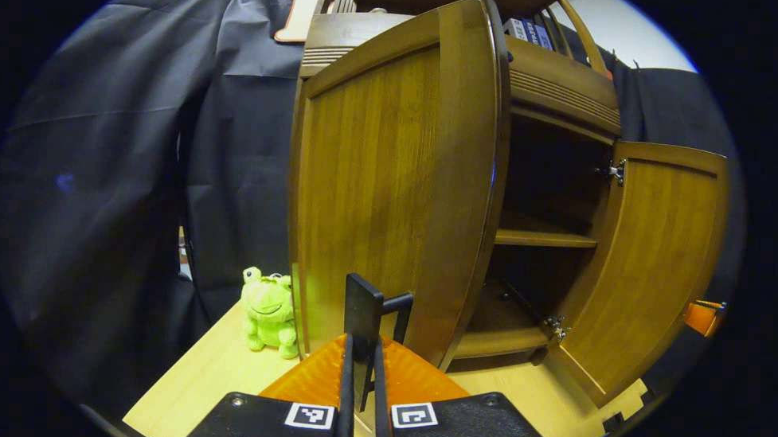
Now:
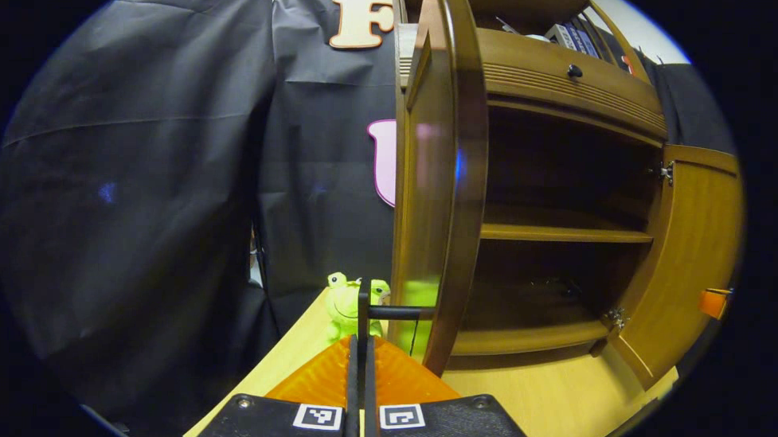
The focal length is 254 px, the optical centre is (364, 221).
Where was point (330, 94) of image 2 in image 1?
[265, 87]
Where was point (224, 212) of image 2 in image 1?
[149, 205]
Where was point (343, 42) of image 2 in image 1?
[287, 36]
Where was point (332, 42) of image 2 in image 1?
[277, 36]
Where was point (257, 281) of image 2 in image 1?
[187, 274]
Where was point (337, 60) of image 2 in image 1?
[277, 54]
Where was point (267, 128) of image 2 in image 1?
[199, 121]
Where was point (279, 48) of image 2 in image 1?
[222, 42]
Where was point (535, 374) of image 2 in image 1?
[466, 382]
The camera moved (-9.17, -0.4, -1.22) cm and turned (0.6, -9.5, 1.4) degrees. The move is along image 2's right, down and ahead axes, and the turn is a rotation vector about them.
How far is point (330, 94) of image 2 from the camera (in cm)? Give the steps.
Match in image 1: (265, 87)
Lens distortion: too large to triangulate
Depth ≈ 63.7 cm
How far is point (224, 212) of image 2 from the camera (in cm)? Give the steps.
Match in image 1: (149, 205)
Lens distortion: too large to triangulate
Depth ≈ 48.4 cm
